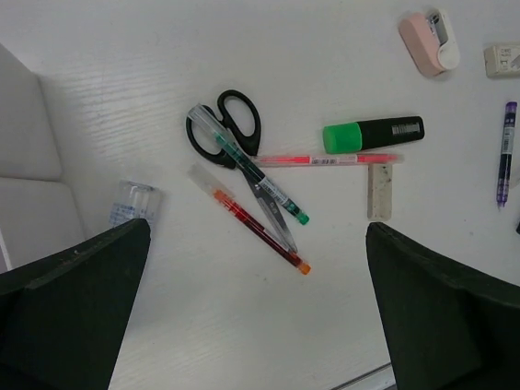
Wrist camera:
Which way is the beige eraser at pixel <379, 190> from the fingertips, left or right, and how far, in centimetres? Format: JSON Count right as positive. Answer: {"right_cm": 11.2}
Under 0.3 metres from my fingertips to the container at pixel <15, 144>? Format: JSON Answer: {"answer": true}
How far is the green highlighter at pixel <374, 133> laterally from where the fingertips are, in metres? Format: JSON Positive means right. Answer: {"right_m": 0.102}
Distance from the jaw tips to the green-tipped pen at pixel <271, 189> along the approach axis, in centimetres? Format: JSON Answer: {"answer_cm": 12.0}
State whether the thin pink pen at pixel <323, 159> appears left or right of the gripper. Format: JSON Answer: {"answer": "right"}
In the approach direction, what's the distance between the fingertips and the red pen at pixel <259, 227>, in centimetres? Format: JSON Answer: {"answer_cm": 9.2}
